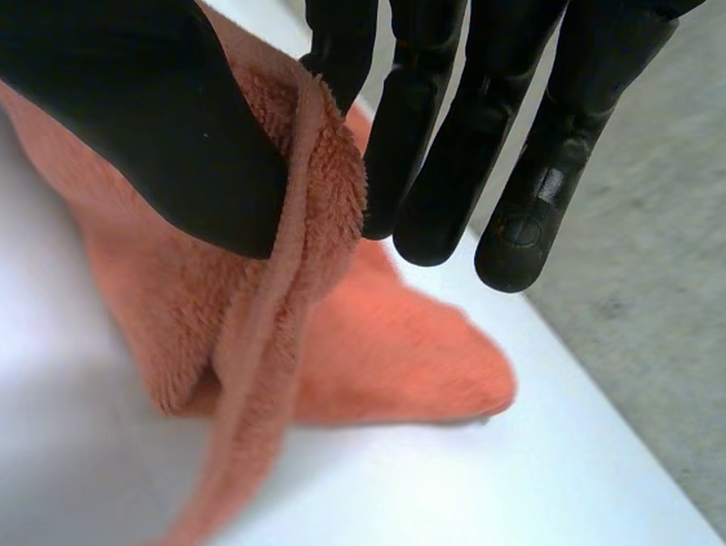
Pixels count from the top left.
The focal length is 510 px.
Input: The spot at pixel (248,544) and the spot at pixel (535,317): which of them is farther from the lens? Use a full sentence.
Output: Comparing the spot at pixel (535,317) and the spot at pixel (248,544), the more distant object is the spot at pixel (535,317).
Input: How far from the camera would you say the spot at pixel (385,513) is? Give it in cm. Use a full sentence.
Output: The distance between the lens and the spot at pixel (385,513) is 25.6cm.
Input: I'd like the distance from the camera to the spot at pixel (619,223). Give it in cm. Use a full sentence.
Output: Along the camera's viewing axis, the spot at pixel (619,223) is 58.5cm out.
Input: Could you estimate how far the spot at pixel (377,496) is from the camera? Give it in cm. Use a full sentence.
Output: In camera coordinates, the spot at pixel (377,496) has a depth of 26.1cm.
